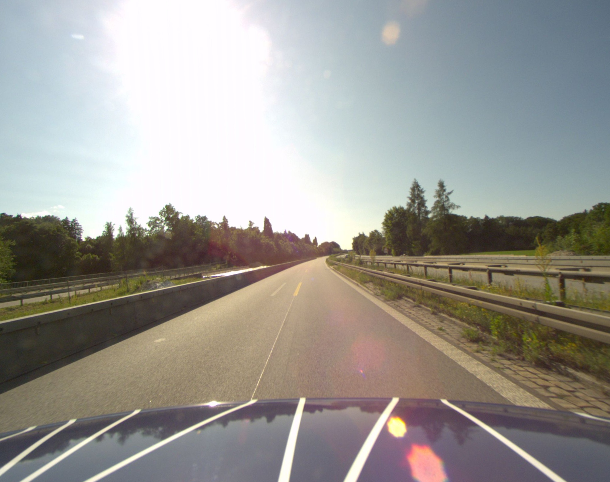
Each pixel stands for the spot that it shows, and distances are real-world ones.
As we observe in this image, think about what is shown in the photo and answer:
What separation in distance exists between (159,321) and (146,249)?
165ft

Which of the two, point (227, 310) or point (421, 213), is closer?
point (227, 310)

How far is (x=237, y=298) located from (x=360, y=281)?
6493 millimetres

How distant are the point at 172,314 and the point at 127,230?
51128mm

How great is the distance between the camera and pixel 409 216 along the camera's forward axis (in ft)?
176

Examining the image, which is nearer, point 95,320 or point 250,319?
point 95,320

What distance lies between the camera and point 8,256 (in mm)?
27281

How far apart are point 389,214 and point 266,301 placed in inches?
2275

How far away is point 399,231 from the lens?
62.6m

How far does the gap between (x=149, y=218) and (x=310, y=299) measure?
219 feet

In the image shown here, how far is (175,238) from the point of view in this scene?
60565 millimetres

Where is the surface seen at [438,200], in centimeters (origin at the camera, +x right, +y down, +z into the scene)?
(2109, -624, 4419)

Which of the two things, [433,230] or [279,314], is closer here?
[279,314]

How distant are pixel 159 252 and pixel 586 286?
192 ft

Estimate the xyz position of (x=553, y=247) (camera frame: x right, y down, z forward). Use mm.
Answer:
(19976, 536, 22325)

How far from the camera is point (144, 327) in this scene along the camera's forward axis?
663 centimetres

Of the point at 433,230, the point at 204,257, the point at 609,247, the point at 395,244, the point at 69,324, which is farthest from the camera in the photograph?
the point at 204,257

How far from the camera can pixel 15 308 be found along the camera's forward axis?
17575 millimetres

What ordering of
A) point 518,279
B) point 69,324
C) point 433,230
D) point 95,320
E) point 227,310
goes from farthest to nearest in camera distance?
point 433,230
point 227,310
point 518,279
point 95,320
point 69,324

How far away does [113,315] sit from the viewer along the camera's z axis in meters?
5.65

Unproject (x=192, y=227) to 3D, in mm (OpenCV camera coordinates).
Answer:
(-25754, -3091, 63219)

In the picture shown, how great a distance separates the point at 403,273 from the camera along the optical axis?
13.3m

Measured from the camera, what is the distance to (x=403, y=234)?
62.6 metres
